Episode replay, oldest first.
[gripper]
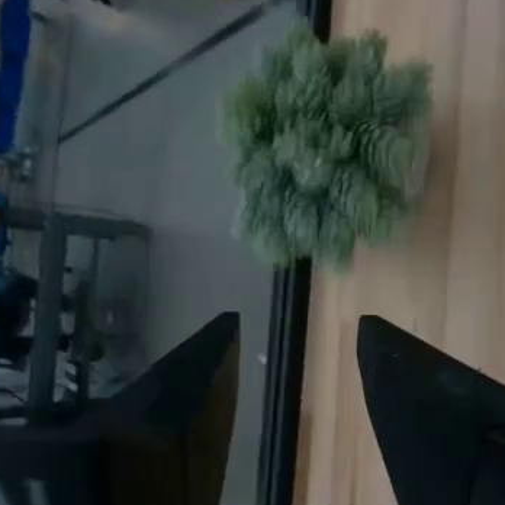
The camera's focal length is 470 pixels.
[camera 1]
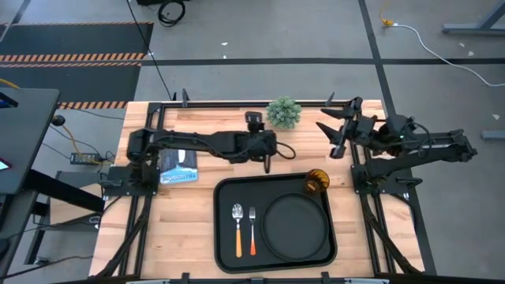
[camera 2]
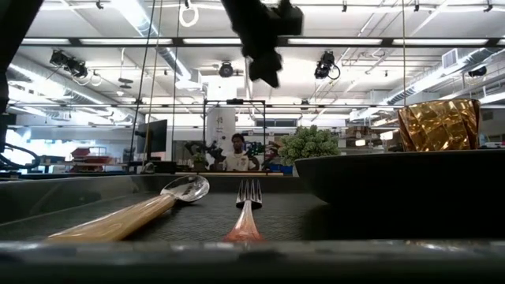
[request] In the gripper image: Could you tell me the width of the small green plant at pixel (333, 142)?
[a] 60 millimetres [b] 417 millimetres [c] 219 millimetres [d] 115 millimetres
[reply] [d] 115 millimetres
